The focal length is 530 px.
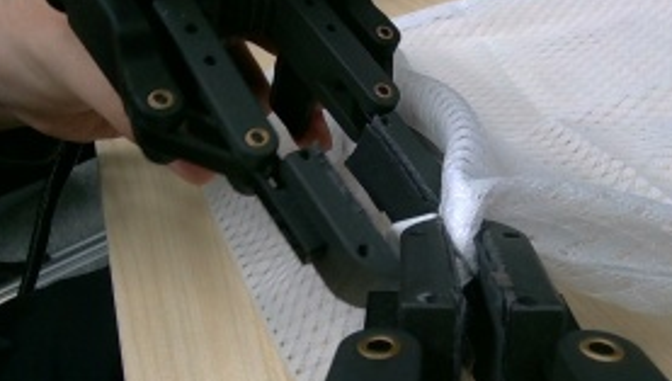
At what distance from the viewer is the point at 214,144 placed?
143 millimetres

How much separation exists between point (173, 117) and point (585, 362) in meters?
0.113

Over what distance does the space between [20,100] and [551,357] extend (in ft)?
0.713

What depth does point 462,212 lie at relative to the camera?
0.102 m

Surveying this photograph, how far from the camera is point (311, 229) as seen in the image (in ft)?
0.433

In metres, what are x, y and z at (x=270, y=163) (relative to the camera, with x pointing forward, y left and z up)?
(0.137, 0.016, 0.006)

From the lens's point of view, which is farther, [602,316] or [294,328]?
[294,328]

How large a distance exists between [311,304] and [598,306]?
0.101m

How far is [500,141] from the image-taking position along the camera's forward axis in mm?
229

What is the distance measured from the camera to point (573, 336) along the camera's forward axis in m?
0.066

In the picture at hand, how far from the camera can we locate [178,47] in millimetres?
146

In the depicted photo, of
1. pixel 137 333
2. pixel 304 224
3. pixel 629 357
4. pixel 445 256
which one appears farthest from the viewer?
pixel 137 333

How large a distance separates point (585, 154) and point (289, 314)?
0.136 meters

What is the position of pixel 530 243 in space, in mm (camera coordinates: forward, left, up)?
(88, -34, -9)

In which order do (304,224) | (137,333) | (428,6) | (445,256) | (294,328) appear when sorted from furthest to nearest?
(428,6) → (137,333) → (294,328) → (304,224) → (445,256)

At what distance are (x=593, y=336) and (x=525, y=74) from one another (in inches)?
8.62

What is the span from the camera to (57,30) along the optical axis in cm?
19.0

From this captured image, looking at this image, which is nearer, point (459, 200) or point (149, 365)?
point (459, 200)

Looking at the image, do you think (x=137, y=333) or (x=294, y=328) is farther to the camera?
(x=137, y=333)

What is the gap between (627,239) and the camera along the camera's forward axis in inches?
5.29

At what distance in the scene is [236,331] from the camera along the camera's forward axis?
0.658ft

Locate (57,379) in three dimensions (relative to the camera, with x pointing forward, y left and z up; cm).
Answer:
(33.6, 16.7, -11.6)

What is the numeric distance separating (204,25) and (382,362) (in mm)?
116
